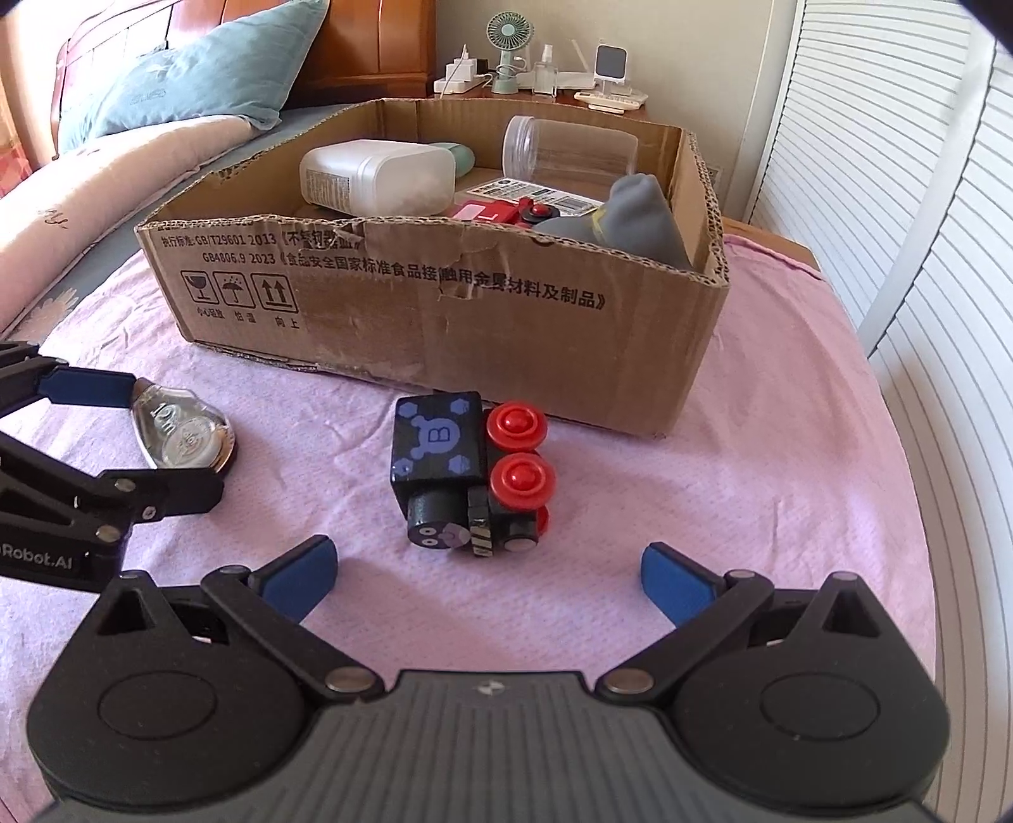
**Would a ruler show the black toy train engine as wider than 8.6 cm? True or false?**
false

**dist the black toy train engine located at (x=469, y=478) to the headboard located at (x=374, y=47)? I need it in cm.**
114.6

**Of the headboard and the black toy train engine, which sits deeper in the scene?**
headboard

